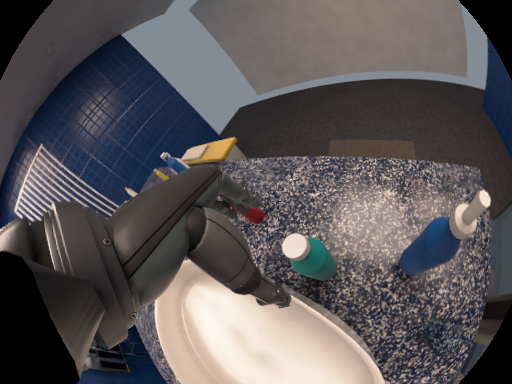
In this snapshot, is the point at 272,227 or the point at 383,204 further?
the point at 272,227

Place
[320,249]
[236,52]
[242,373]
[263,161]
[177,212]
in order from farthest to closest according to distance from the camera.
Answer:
[236,52] → [263,161] → [242,373] → [320,249] → [177,212]

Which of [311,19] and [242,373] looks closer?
[242,373]

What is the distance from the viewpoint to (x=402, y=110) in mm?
1258

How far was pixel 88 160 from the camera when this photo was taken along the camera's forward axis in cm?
120.8

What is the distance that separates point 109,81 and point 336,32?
3.333m

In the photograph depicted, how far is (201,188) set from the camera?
4.01 inches

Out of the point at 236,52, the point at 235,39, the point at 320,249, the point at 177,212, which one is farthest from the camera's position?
the point at 236,52

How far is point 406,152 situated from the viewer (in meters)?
1.060

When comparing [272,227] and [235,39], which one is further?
[235,39]

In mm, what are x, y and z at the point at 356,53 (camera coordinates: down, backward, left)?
(-2294, -1750, -1665)

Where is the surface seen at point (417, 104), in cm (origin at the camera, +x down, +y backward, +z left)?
(-105.6, -114.9, -194.8)

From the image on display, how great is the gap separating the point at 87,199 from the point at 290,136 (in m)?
2.530

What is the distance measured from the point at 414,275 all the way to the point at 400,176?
249 millimetres

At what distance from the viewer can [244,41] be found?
7.693 feet

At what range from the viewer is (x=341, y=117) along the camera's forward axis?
5.704ft

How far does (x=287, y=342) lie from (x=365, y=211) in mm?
355

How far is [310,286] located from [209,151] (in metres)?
0.835

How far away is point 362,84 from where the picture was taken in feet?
6.053

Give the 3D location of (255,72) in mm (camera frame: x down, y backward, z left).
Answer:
(-2574, -2990, 11)

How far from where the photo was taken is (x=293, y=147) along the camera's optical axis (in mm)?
1913

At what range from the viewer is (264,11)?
5.407 ft

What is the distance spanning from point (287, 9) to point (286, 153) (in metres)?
2.515
